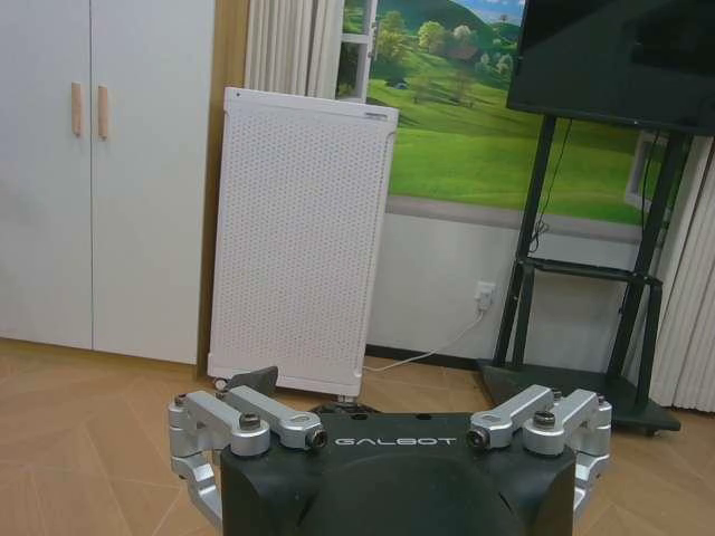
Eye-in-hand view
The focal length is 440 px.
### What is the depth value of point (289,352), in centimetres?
157.5

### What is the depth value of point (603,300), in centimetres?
200.6

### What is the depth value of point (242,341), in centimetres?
157.5

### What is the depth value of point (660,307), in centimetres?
186.1

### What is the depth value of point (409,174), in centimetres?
193.2

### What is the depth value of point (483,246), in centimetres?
198.2

